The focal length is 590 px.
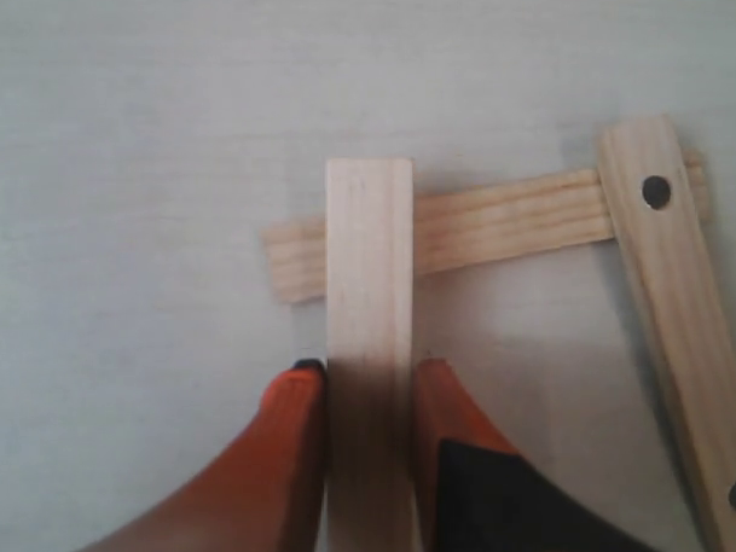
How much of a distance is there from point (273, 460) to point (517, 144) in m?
0.101

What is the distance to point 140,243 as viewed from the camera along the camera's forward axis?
13.7 centimetres

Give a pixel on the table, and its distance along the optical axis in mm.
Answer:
[127,127], 138 mm

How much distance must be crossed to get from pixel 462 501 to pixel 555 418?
7.9 centimetres

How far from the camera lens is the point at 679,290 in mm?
133

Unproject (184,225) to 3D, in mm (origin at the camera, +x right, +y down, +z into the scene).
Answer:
(-43, -12, 138)

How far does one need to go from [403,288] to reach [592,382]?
6.4 cm

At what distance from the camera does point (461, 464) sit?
0.265ft

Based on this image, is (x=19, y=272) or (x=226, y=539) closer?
(x=226, y=539)

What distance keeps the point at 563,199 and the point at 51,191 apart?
11.9cm

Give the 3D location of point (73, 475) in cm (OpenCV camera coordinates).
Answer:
(-6.5, 4.4, 13.4)

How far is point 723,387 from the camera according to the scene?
0.134 meters

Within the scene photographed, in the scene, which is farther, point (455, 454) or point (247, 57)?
point (247, 57)

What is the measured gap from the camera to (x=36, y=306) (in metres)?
0.135

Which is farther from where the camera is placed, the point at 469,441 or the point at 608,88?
the point at 608,88

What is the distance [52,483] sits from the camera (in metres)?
0.134

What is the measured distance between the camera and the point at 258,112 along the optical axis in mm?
141

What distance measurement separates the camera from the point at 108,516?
0.134 metres
